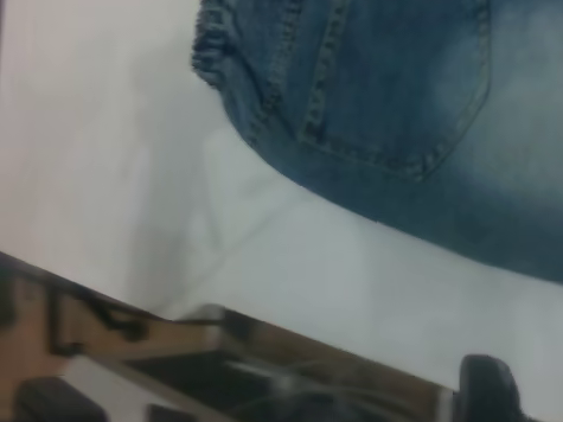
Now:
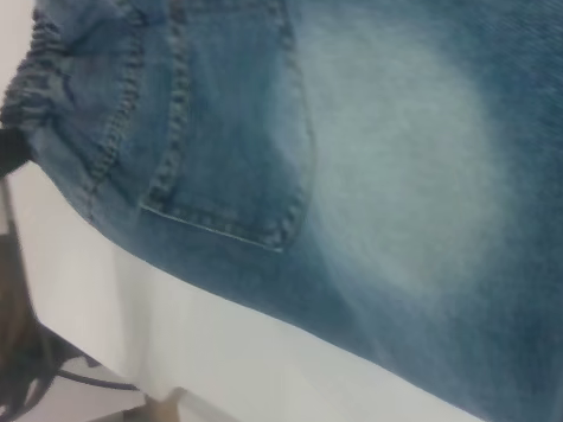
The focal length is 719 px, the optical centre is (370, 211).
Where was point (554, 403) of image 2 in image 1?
out of view
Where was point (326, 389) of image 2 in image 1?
[428, 298]
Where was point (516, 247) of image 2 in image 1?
out of view
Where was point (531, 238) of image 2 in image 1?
out of view
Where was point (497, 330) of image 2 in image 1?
out of view
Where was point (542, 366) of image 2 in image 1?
out of view
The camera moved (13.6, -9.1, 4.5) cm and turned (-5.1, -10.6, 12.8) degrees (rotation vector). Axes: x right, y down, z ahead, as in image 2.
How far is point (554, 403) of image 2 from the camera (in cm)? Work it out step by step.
Same point in image 1: out of view, so can't triangulate
Depth ≈ 22.6 cm
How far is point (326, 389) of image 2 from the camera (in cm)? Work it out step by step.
Same point in image 1: (428, 298)
Lens distortion: small
Without the rotation = (428, 298) rotated by (5.1, 10.6, -12.8) degrees = (575, 205)
Disparity in x = 575 - 326 = 249 px
Pixels from centre = 575 - 370 = 205 px
Depth = (focal length · move right - pixels from centre · move ahead) / disparity = (719 · 13.6 - 205 · 4.5) / 249 = (9778.4 - 922.5) / 249 = 8855.9 / 249 = 35.6 cm
